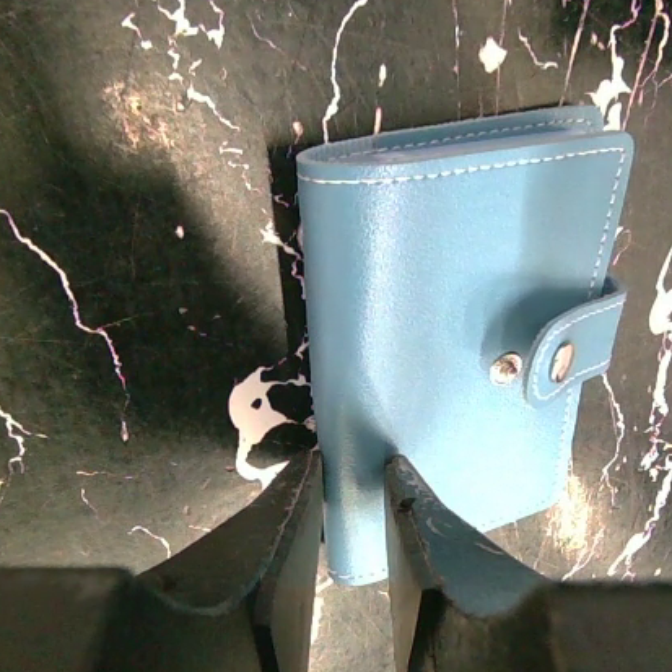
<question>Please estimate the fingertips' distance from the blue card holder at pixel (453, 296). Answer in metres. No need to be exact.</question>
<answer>0.05</answer>
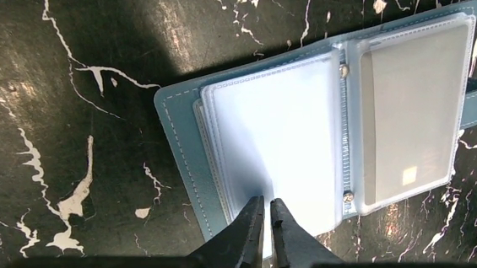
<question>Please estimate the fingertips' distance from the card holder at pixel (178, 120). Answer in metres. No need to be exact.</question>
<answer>0.05</answer>
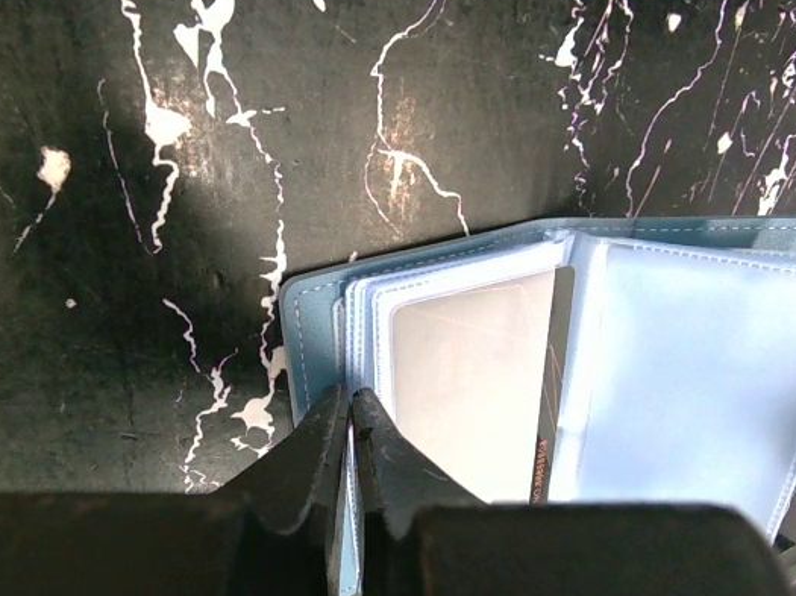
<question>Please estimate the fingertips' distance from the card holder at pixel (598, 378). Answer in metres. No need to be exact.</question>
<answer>0.08</answer>
